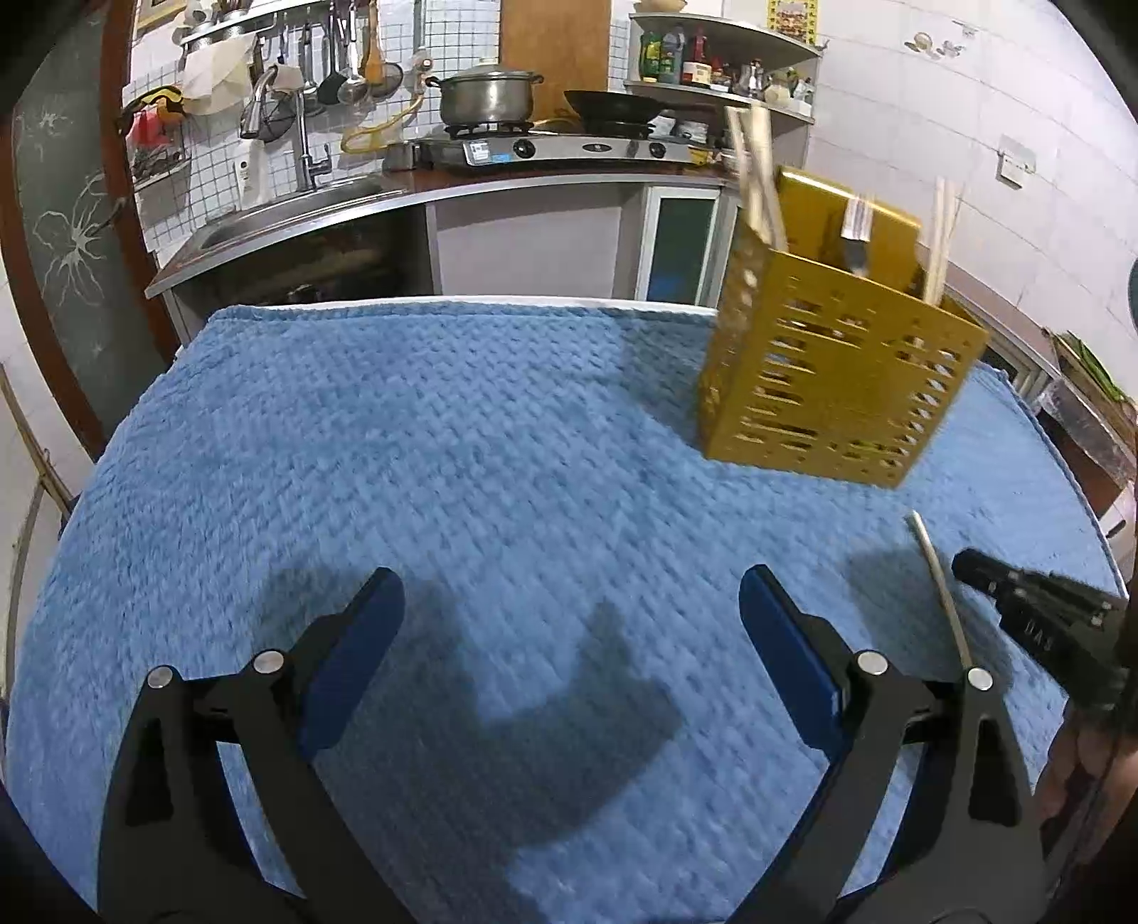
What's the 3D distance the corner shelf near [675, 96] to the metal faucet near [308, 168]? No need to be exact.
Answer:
54 inches
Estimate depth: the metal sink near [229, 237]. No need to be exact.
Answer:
26 inches
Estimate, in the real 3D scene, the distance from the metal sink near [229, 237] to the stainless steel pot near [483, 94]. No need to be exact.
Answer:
27 inches
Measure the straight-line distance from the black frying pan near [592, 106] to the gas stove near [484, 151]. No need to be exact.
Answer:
18 inches
